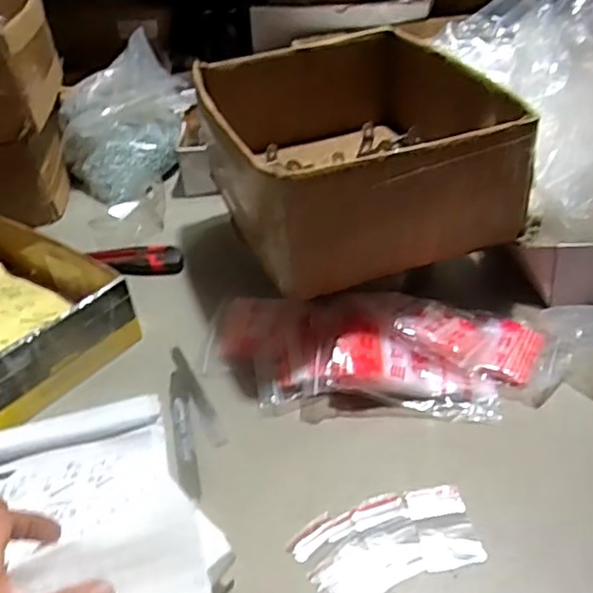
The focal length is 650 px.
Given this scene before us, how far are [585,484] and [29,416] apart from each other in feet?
1.49

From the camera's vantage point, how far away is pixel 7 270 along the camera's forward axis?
74.2 cm

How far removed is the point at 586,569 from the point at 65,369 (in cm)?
44.2

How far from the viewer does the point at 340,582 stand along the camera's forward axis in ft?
1.41

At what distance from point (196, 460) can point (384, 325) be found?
20.1 centimetres

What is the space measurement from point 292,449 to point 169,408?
11.3cm

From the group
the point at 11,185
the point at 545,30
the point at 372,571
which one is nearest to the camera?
the point at 372,571

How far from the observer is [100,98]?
0.90 m

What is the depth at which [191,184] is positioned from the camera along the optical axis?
861 millimetres

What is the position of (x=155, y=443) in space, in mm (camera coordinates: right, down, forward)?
(-113, 118, 520)

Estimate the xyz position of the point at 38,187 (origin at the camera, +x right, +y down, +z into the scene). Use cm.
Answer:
(-32.6, -13.8, 81.8)

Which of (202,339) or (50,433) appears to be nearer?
(50,433)

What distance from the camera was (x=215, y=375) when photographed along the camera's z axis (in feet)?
1.94

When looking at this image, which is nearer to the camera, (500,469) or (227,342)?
(500,469)

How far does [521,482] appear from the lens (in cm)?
47.7

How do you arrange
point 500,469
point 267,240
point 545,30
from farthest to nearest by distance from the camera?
point 545,30
point 267,240
point 500,469

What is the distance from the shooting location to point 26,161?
80.3 cm

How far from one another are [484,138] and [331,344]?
0.693 ft

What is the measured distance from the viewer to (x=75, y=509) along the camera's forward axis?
0.48m

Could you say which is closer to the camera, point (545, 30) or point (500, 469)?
point (500, 469)

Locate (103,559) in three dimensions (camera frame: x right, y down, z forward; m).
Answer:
(-0.123, 0.168, 0.414)

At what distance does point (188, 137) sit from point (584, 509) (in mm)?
690

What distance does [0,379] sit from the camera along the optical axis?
53.5cm
